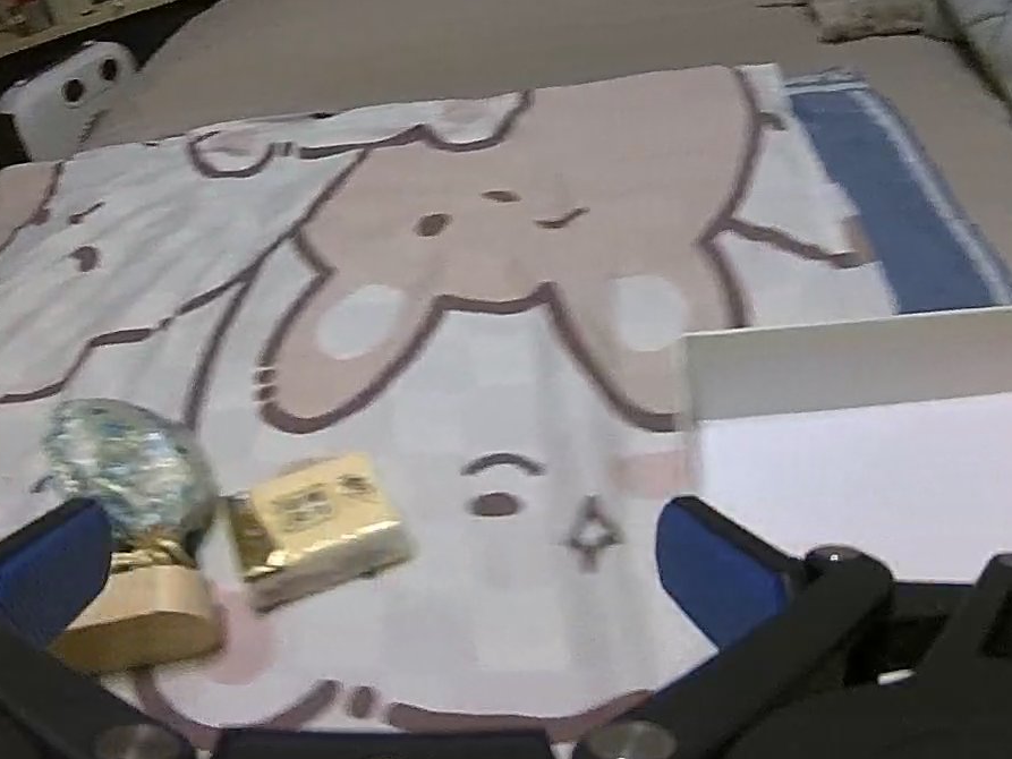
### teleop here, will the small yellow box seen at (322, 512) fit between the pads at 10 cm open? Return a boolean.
true

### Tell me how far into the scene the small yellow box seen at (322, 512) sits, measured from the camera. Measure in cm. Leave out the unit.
35.8

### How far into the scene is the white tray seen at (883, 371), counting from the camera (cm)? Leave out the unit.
33.0

